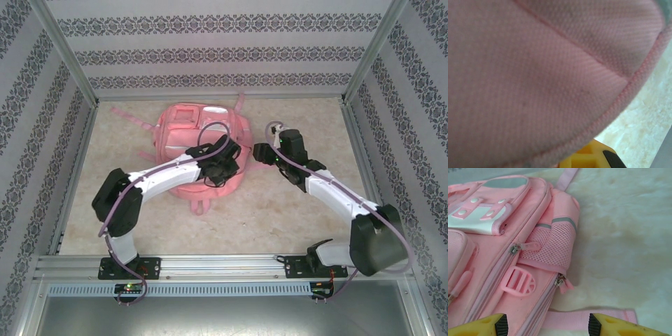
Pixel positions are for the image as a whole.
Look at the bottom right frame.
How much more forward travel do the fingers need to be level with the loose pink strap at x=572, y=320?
10.1 cm
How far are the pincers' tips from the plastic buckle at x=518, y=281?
10.3 cm
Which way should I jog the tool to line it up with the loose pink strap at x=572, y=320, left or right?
right
